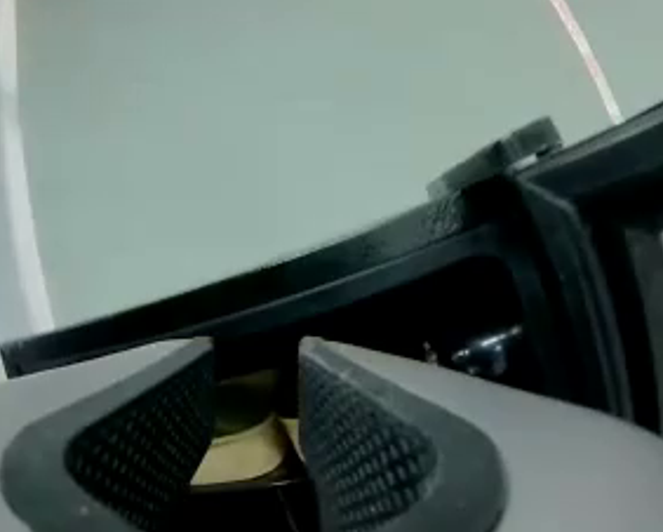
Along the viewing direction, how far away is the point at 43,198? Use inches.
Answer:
34.6 in
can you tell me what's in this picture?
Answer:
a gripper with two textured fingers is reaching toward a black object with a dark opening, with something tan between the fingers and a plain grey-green surface behind.
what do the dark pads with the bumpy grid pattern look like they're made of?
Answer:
they look like they're made of rubber or a similar soft, grippy material.
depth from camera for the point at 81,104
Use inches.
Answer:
33.0 in
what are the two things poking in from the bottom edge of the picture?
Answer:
gripper fingers with textured pads
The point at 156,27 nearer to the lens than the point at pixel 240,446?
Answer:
nope
